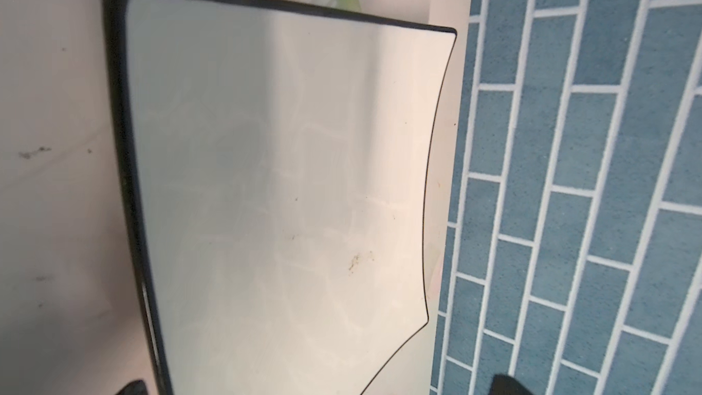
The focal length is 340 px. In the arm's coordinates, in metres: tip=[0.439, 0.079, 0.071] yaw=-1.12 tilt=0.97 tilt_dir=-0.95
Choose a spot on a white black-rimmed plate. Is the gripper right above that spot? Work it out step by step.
White black-rimmed plate: pixel (281, 203)
Spot straight below the gripper: (189, 317)
Offset right in the picture ≈ 0.050 m
Offset up in the picture ≈ 0.025 m
Picture right, in the arm's axes = (cos(yaw), sin(yaw)) = (cos(-1.12), sin(-1.12)) = (0.436, -0.900)
Picture up, in the arm's axes = (-sin(yaw), cos(yaw)) = (0.900, 0.436)
Move = offset right · picture right + offset up · picture up = 0.050 · (0.436, -0.900) + 0.025 · (0.900, 0.436) = (0.044, -0.034) m
Goal = tip + move = (0.439, 0.079) + (0.044, -0.034) = (0.483, 0.045) m
Distance to move = √(0.044² + (-0.034)²) = 0.056 m
Lined up (within 0.02 m)? 0.056 ≥ 0.02, so no
